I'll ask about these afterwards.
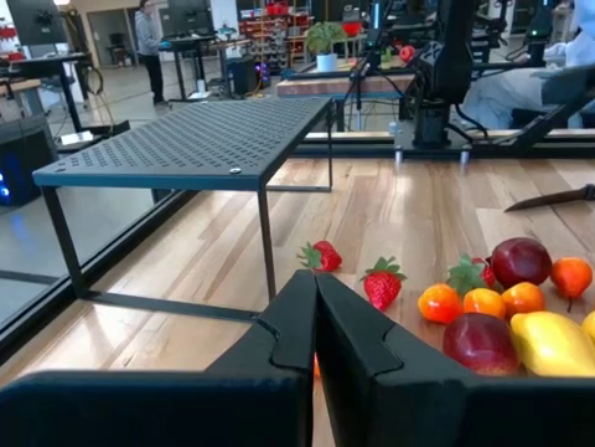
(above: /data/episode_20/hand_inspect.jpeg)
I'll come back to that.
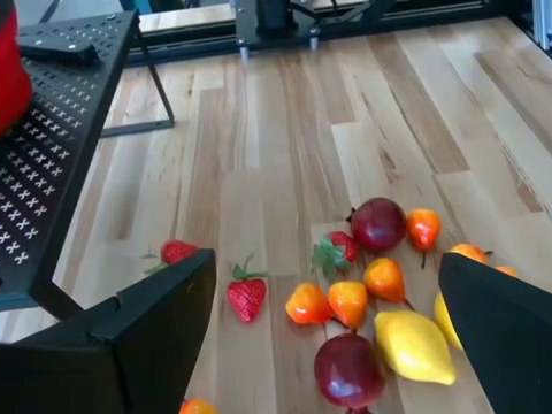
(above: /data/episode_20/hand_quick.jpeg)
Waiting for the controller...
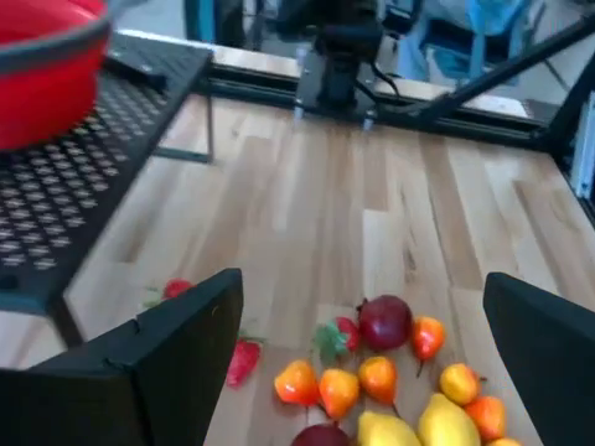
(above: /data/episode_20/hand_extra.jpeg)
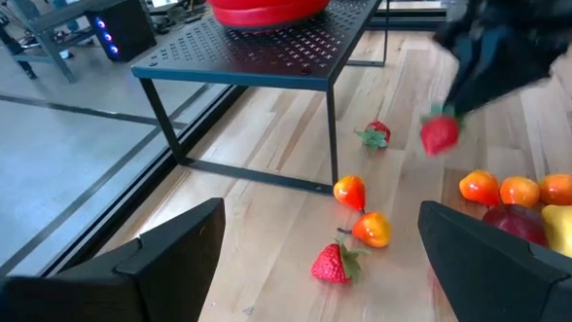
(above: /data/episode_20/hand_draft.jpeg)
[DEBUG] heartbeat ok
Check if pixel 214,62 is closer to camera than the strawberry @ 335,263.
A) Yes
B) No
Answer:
B
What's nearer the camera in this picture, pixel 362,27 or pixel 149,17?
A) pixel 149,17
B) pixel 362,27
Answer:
B
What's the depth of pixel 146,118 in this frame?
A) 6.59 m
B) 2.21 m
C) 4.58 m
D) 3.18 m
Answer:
B
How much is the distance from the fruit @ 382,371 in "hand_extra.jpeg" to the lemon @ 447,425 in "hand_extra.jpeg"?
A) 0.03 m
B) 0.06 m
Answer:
B
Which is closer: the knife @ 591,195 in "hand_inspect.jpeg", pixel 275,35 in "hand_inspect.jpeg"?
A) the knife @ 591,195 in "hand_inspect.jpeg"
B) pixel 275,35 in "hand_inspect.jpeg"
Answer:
A
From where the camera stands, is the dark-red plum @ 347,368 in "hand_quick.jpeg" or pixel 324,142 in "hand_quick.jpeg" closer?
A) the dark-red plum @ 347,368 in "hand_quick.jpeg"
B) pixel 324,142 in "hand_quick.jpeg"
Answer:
A
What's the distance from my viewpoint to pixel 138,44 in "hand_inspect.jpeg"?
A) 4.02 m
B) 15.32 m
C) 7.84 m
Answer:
A
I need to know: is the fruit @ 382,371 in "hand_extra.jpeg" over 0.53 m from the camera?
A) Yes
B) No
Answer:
B
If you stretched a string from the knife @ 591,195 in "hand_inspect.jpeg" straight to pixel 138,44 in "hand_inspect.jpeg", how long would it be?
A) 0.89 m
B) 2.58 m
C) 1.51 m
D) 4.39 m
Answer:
D
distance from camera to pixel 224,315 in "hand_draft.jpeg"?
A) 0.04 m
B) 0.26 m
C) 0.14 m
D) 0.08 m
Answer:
B
